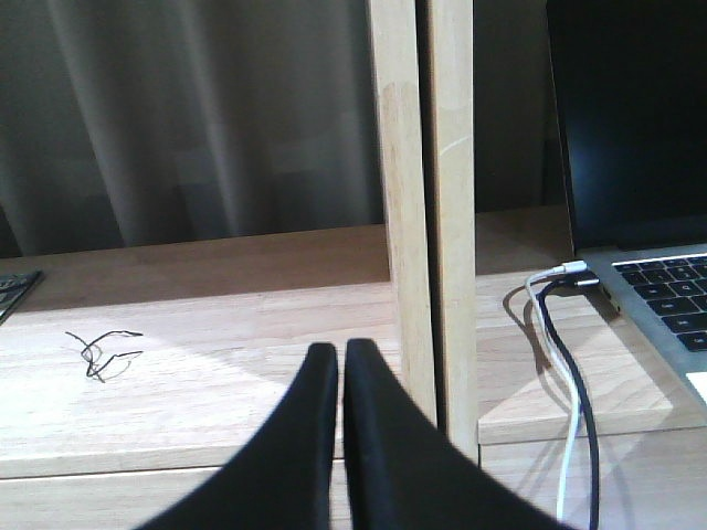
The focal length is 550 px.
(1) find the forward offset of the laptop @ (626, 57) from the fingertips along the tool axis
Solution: 374 millimeters in the pointing direction.
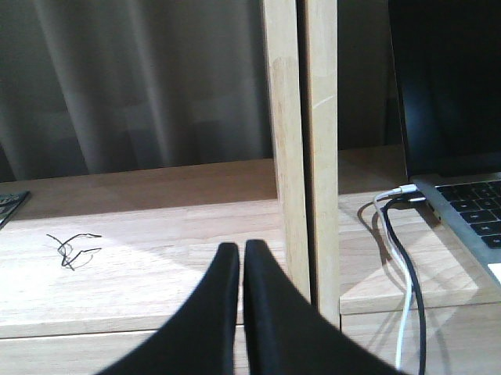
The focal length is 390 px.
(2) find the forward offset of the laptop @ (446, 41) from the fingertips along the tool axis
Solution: 372 millimeters in the pointing direction.
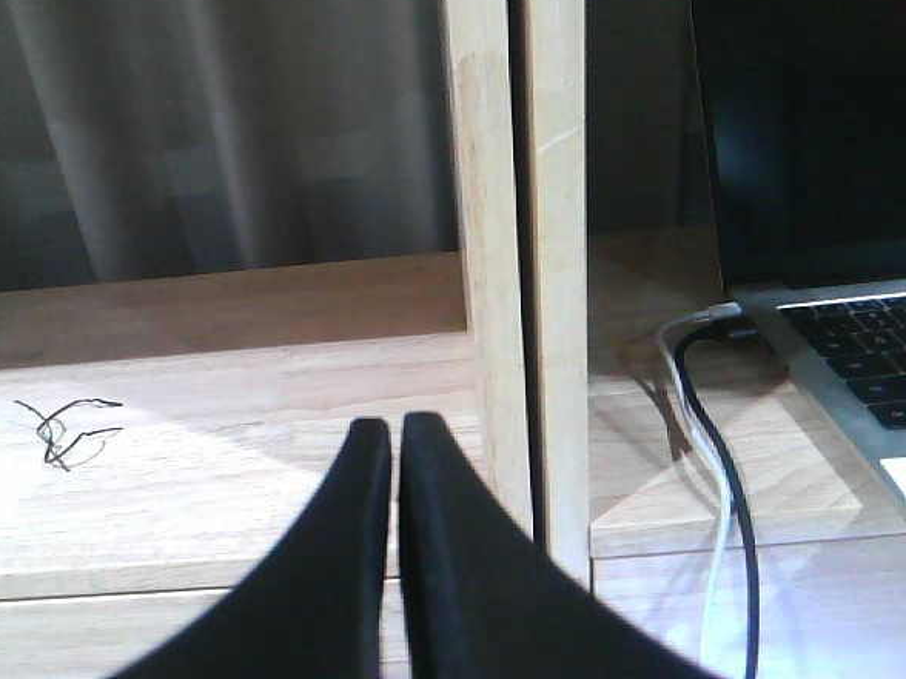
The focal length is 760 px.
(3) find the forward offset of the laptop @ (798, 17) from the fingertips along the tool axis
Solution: 371 millimeters in the pointing direction.
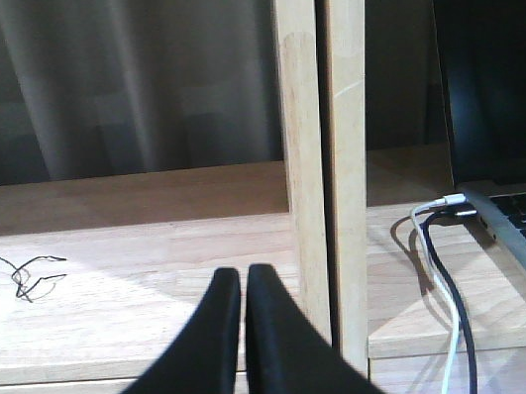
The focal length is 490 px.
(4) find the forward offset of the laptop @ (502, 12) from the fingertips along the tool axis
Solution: 371 millimeters in the pointing direction.
